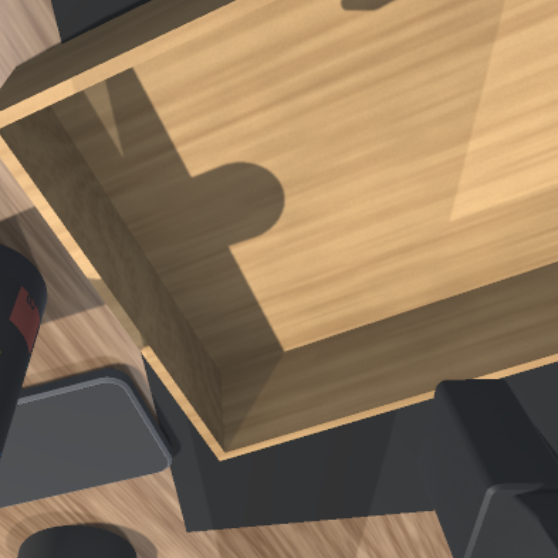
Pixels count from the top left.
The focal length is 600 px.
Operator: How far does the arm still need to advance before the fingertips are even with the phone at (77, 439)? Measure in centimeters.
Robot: The phone at (77, 439) lies ahead of the gripper tips, along the gripper axis, by 13.2 cm.
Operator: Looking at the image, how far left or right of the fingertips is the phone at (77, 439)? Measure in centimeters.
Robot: The lateral offset of the phone at (77, 439) from the gripper fingertips is 5.9 cm to the left.
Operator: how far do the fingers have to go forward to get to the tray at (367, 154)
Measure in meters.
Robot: Along the gripper's pointing direction, the tray at (367, 154) lies ahead of the fingertips by 0.127 m.
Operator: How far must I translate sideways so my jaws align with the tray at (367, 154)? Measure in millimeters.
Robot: To line the gripper up with the tray at (367, 154), it needs to move 59 mm to the right.
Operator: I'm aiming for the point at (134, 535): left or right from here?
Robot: Relative to my fingers, the point at (134, 535) is on my left.
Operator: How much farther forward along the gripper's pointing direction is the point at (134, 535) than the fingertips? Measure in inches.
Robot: The approach depth from the fingertips to the point at (134, 535) is about 5.8 in.
